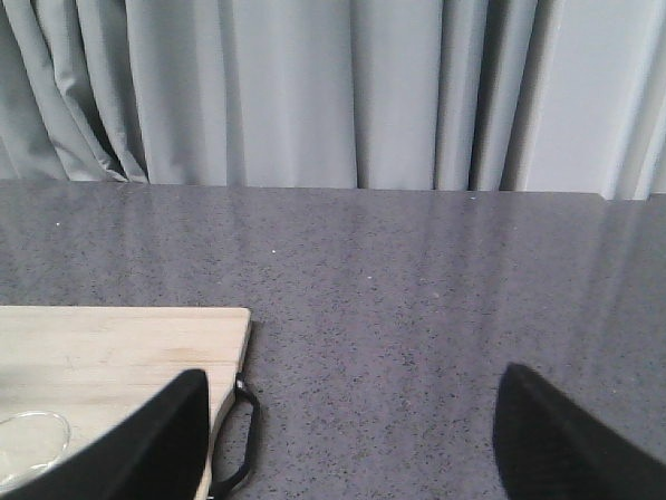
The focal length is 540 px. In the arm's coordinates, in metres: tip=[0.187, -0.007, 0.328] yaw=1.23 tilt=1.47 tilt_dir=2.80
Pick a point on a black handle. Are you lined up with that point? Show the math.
Black handle: at (254, 433)
Going straight down, the gripper lands: below the image
Gap right in the image ≈ -0.075 m
Gap up in the image ≈ 0.194 m
Image right, in the arm's axes = (cos(yaw), sin(yaw)) = (cos(1.23), sin(1.23)) = (0.334, 0.942)
Image up, in the arm's axes = (-sin(yaw), cos(yaw)) = (-0.942, 0.334)
Move = gap right × image right + gap up × image up = -0.075 × (0.334, 0.942) + 0.194 × (-0.942, 0.334) = (-0.208, -0.006) m
New position = tip + move = (0.187, -0.007) + (-0.208, -0.006) = (-0.021, -0.013) m
Length of the move = √((-0.208)² + (-0.006)²) = 0.208 m
Lined up (within 0.02 m)? 0.208 ≥ 0.02, so no
